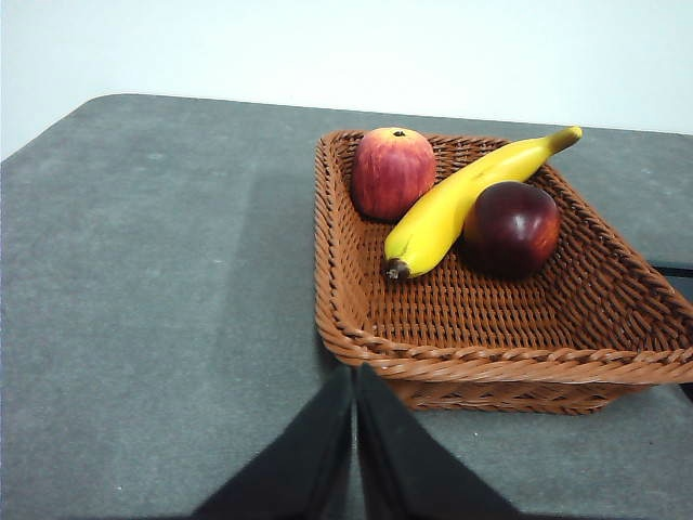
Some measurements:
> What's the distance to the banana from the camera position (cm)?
around 37.0cm
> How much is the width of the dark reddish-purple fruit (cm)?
around 6.4cm
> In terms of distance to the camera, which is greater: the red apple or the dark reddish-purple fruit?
the red apple
